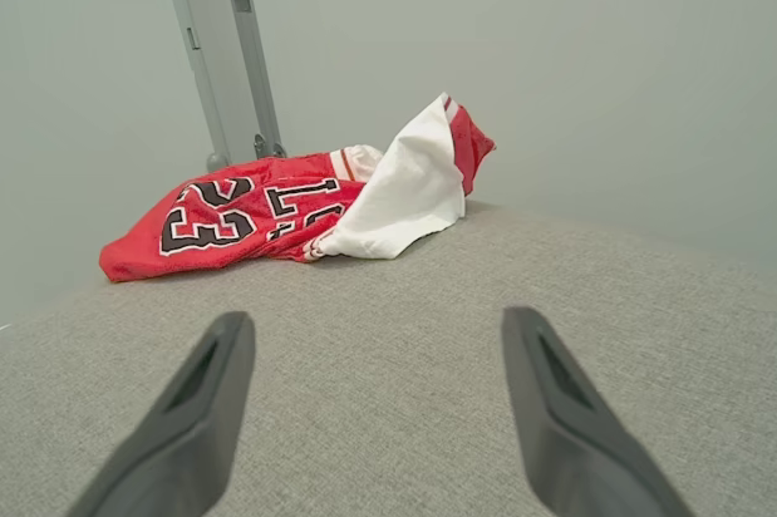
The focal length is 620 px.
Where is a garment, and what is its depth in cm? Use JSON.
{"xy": [269, 207], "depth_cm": 50.0}
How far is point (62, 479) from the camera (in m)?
0.30
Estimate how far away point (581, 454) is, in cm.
7.8
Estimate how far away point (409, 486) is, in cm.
25.5
